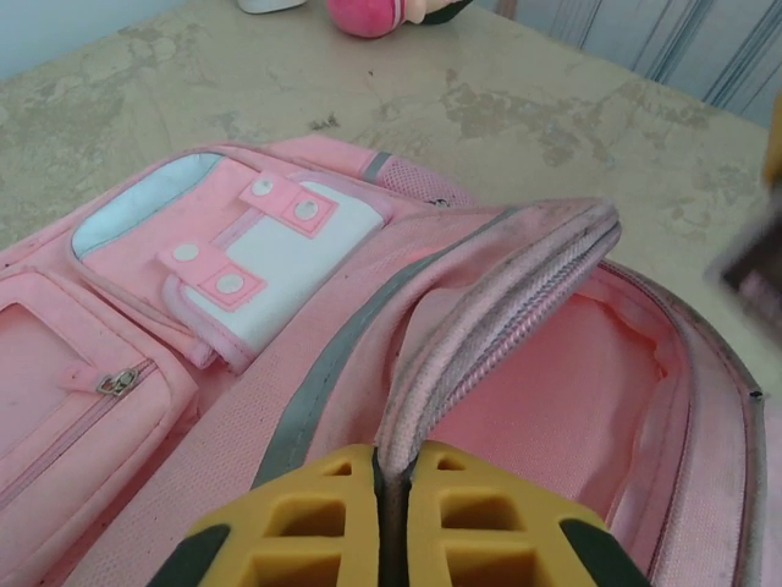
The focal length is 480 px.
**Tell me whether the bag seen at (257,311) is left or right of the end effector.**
left

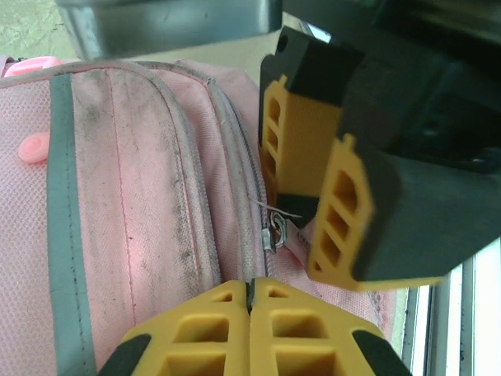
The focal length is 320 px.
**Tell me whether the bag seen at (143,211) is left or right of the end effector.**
left

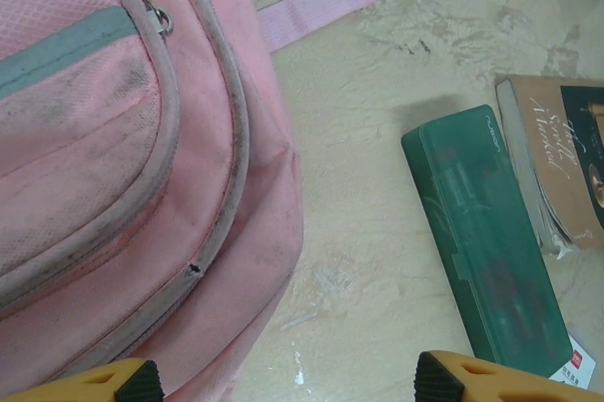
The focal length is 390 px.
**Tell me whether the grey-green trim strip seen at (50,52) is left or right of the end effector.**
left

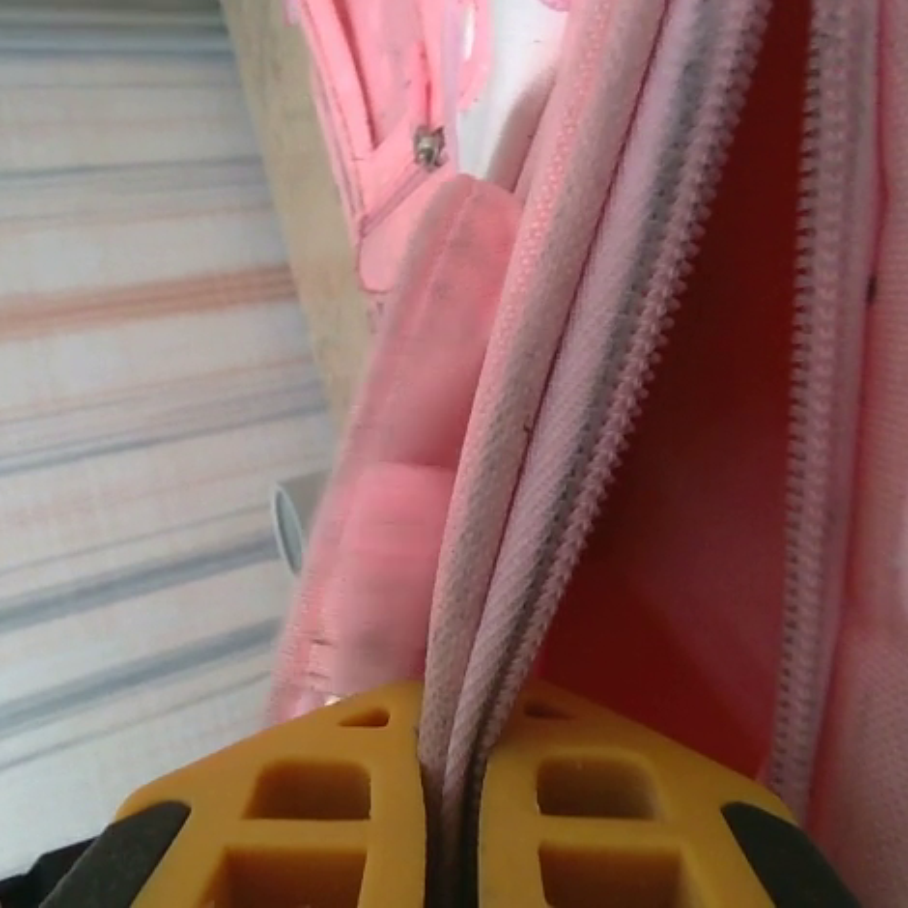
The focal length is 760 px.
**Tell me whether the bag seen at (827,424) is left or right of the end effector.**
right

